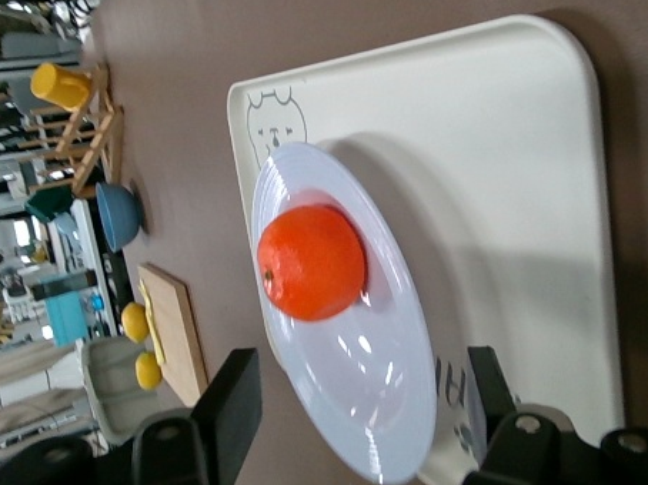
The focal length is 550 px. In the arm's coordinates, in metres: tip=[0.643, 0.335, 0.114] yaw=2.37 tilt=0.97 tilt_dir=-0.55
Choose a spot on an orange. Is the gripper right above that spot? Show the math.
Orange: at (311, 258)
Spot straight below the gripper: (587, 267)
Offset right in the image ≈ -0.145 m
Offset up in the image ≈ -0.038 m
Image right, in the arm's axes = (cos(yaw), sin(yaw)) = (cos(2.37), sin(2.37)) = (-0.717, 0.697)
Image up, in the arm's axes = (-sin(yaw), cos(yaw)) = (-0.697, -0.717)
Move = offset right * image right + offset up * image up = -0.145 * (-0.717, 0.697) + (-0.038) * (-0.697, -0.717) = (0.130, -0.074) m
New position = tip + move = (0.643, 0.335) + (0.130, -0.074) = (0.773, 0.261) m
Distance to move = sqrt(0.130^2 + (-0.074)^2) = 0.150 m
Lined up (within 0.02 m)? 0.150 >= 0.02, so no
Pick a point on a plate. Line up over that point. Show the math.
Plate: at (358, 365)
Spot straight below the gripper: (587, 267)
Offset right in the image ≈ -0.166 m
Offset up in the image ≈ -0.141 m
Image right, in the arm's axes = (cos(yaw), sin(yaw)) = (cos(2.37), sin(2.37)) = (-0.717, 0.697)
Image up, in the arm's axes = (-sin(yaw), cos(yaw)) = (-0.697, -0.717)
Move = offset right * image right + offset up * image up = -0.166 * (-0.717, 0.697) + (-0.141) * (-0.697, -0.717) = (0.217, -0.015) m
New position = tip + move = (0.643, 0.335) + (0.217, -0.015) = (0.860, 0.320) m
Distance to move = sqrt(0.217^2 + (-0.015)^2) = 0.218 m
Already lined up (within 0.02 m)? 0.218 >= 0.02, so no
